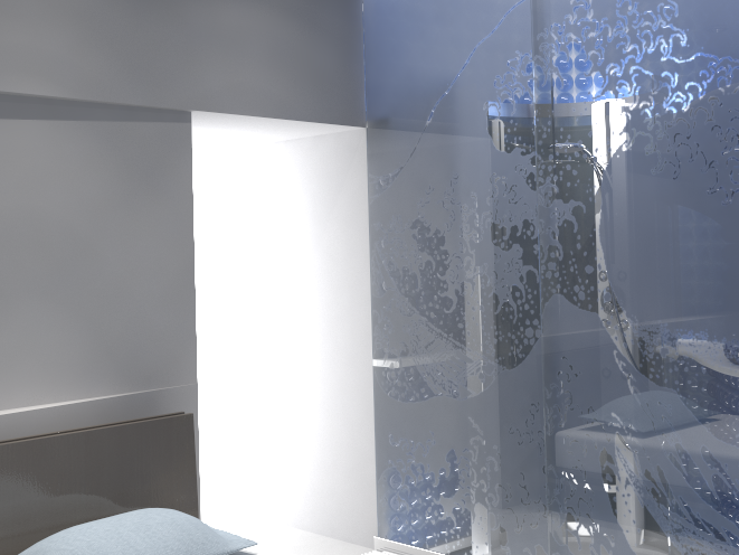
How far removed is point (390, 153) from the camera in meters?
4.56

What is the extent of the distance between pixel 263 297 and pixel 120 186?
1615mm

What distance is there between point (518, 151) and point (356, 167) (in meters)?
1.02

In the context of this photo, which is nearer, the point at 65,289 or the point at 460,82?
the point at 65,289

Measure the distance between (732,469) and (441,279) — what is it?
4.97 ft

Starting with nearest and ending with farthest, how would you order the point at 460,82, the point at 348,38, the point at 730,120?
the point at 730,120 < the point at 460,82 < the point at 348,38

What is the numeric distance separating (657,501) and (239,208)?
285 centimetres

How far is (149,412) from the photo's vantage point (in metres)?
3.91

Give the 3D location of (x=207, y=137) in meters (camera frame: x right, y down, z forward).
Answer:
(-0.80, -0.70, 4.95)

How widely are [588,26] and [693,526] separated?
1.88 meters

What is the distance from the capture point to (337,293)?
4.91 metres

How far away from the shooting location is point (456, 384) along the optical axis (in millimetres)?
4318

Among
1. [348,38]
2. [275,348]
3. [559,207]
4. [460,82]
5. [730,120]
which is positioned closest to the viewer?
[730,120]

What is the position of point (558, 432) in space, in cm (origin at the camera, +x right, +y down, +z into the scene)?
(74, 61, 390)

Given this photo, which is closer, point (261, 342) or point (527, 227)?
point (527, 227)

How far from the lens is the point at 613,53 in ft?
11.9

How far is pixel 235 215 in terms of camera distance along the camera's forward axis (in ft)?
18.1

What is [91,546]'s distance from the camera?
120 inches

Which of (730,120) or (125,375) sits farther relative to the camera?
(125,375)

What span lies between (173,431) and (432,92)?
5.92 ft

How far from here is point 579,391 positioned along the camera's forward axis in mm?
3810

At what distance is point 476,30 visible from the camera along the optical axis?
4.15m

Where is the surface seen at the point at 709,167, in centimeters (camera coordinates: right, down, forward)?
(118, -38, 336)
